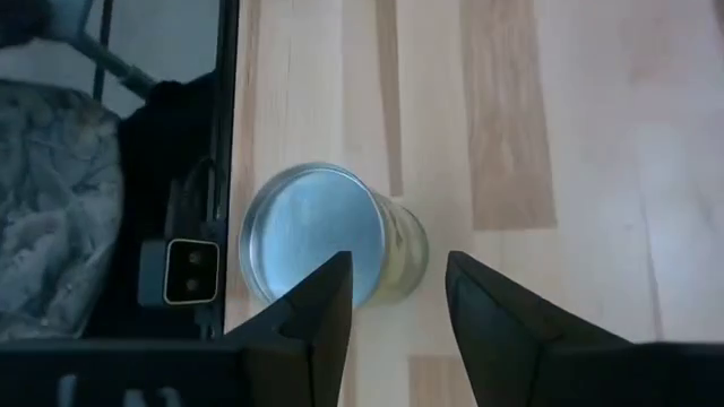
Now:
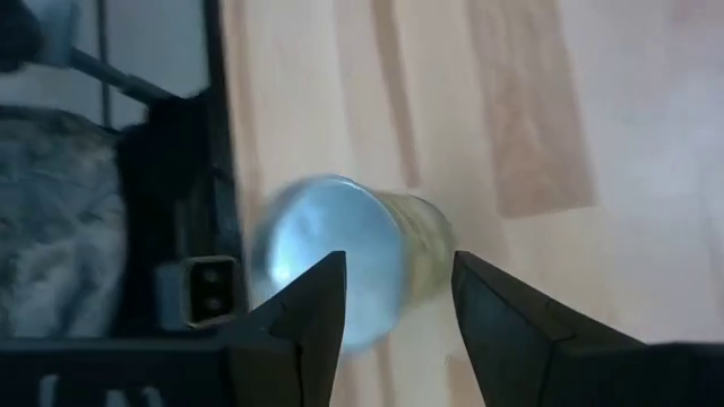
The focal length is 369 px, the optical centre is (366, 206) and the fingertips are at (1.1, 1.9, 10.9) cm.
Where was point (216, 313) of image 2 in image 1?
[195, 295]
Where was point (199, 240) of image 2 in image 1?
[188, 222]
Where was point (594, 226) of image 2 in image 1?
[553, 246]
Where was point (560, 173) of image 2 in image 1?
[528, 196]
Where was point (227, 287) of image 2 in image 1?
[211, 271]
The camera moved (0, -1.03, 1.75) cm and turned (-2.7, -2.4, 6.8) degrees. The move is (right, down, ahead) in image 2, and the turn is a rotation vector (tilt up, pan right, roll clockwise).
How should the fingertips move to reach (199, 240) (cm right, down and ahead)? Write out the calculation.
Match in image 1: (188, 222)
Lens distortion: small
With the camera's turn undone = (188, 222) rotated by (2.7, 2.4, -6.8) degrees = (209, 224)
Parallax in y = 224 - 240 = -16 px
Pixels from centre = 224 - 206 = 18 px
Depth = (focal length * move down - pixels from centre * move ahead) / parallax = (369 * (-1.03) - 18 * 1.75) / (-16) = (-380.07 - 31.5) / (-16) = -411.57 / (-16) = 25.7 cm
Right of the camera = (x - centre x) * depth / focal length = (199 - 366) * 25.7 / 369 = -11.6 cm
Down from the camera = (y - centre y) * depth / focal length = (240 - 206) * 25.7 / 369 = 2.4 cm
Offset = (right, down, depth) - fingertips = (-11.6, 2.4, 25.7) - (1.1, 1.9, 10.9) = (-12.7, 0.5, 14.8) cm
Between the fingers? no
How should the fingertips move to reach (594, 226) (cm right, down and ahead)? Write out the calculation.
Match in image 1: (553, 246)
Lens distortion: small
With the camera's turn undone = (553, 246) rotated by (2.7, 2.4, -6.8) degrees = (575, 205)
Parallax in y = 205 - 226 = -21 px
Pixels from centre = 205 - 206 = -1 px
Depth = (focal length * move down - pixels from centre * move ahead) / parallax = (369 * (-1.03) - (-1) * 1.75) / (-21) = (-380.07 - (-1.75)) / (-21) = -378.32 / (-21) = 18.0 cm
Right of the camera = (x - centre x) * depth / focal length = (594 - 366) * 18.0 / 369 = 11.1 cm
Down from the camera = (y - centre y) * depth / focal length = (226 - 206) * 18.0 / 369 = 1.0 cm
Offset = (right, down, depth) - fingertips = (11.1, 1.0, 18.0) - (1.1, 1.9, 10.9) = (10.0, -0.9, 7.1) cm
Between the fingers? no
